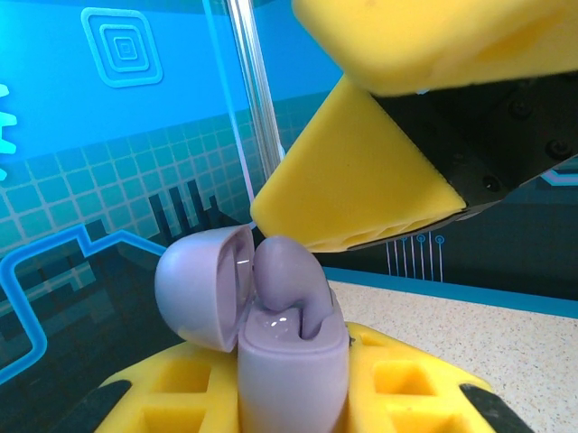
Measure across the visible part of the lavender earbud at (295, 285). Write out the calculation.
Actual span ≈ 1.9 cm
Edges: (255, 252), (330, 315)
Span in the image = sqrt((330 - 255)^2 + (315 - 252)^2) = 98 px
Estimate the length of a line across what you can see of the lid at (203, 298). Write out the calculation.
Actual span ≈ 2.2 cm
Edges: (202, 346), (205, 231)
Span in the image = sqrt((205 - 202)^2 + (346 - 231)^2) = 115 px
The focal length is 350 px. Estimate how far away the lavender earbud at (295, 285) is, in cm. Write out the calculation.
Distance = focal length * actual span / span in the image = 350 * 1.9 / 98 = 6.8 cm
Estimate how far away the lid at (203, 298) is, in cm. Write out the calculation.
Distance = focal length * actual span / span in the image = 350 * 2.2 / 115 = 6.7 cm
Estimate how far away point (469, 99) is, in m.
0.11
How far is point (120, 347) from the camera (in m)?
0.57
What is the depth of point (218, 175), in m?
0.73
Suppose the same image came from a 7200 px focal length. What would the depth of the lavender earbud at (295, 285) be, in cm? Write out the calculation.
Distance = focal length * actual span / span in the image = 7200 * 1.9 / 98 = 139.6 cm
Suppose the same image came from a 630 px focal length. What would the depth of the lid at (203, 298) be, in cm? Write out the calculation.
Distance = focal length * actual span / span in the image = 630 * 2.2 / 115 = 12.1 cm
